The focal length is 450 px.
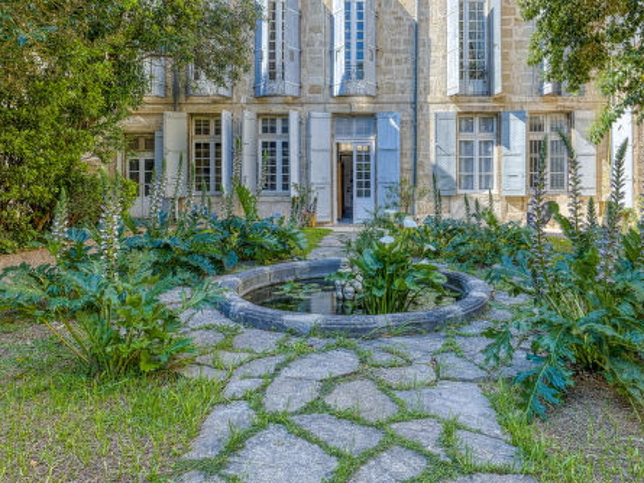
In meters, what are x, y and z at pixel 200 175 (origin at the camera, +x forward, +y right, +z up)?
(10.67, -2.81, 1.62)

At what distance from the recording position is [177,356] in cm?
246

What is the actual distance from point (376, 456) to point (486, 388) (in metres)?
0.74

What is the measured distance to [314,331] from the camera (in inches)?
113

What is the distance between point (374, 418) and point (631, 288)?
120cm

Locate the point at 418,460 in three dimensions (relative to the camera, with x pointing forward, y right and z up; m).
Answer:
(1.61, 0.34, -0.72)

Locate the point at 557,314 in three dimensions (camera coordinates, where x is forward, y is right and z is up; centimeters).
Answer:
(192, 102, -30)

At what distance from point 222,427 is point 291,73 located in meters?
8.71

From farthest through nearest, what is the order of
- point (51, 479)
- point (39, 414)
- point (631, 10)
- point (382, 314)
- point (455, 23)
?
point (455, 23), point (631, 10), point (382, 314), point (39, 414), point (51, 479)

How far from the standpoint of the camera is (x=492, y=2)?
28.7 feet

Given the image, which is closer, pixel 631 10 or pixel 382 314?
pixel 382 314

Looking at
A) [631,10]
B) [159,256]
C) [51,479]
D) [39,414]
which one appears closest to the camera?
[51,479]

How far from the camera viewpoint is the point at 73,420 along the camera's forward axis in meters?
1.90

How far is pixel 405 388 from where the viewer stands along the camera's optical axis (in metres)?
2.15

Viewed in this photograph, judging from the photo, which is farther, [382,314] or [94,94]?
[94,94]

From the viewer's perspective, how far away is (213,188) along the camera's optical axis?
10596mm

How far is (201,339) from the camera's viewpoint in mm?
2841

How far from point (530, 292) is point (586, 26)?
19.0ft

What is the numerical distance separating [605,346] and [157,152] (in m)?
10.3

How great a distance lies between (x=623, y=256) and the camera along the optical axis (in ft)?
7.07

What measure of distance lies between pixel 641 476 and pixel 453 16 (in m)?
9.35

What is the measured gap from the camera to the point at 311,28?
9445 millimetres

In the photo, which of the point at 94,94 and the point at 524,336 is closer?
the point at 524,336
